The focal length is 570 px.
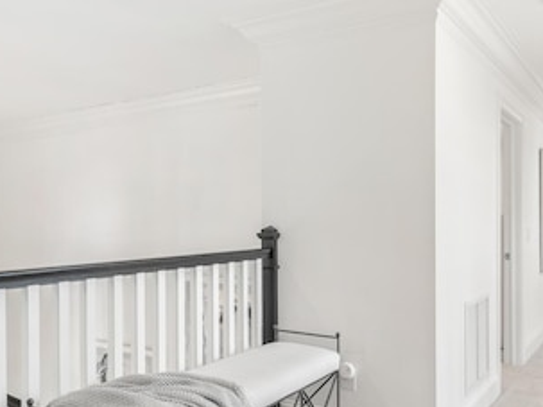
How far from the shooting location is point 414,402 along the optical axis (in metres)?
2.75

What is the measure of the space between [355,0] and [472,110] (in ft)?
3.20

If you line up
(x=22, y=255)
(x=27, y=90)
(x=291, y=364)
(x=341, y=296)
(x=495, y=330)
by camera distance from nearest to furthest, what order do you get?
1. (x=291, y=364)
2. (x=341, y=296)
3. (x=495, y=330)
4. (x=27, y=90)
5. (x=22, y=255)

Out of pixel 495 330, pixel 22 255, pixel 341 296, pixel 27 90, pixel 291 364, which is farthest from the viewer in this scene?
pixel 22 255

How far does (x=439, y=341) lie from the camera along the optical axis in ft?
9.00

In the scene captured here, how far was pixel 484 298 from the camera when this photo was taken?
3.48 metres

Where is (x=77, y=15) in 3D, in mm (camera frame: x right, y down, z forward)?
(-1074, -1038, 3315)

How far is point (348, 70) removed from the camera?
3.04 metres

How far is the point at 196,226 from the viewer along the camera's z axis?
5.32 m

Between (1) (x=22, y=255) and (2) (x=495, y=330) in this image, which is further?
(1) (x=22, y=255)

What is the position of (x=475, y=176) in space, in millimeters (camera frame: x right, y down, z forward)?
(1232, -154, 3392)

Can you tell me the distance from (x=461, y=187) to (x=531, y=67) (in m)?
1.72

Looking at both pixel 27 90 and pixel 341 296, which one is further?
pixel 27 90

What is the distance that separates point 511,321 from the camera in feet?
14.7

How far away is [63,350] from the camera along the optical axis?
2102 millimetres

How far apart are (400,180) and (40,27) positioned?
2.31 metres

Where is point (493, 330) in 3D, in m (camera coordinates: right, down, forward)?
(1.47, 0.84, 3.62)

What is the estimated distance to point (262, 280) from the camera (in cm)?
317

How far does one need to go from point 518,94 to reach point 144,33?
290cm

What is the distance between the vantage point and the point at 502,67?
12.8 ft

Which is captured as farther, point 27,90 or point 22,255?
point 22,255

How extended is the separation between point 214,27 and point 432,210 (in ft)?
5.68

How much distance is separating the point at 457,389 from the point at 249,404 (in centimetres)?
140
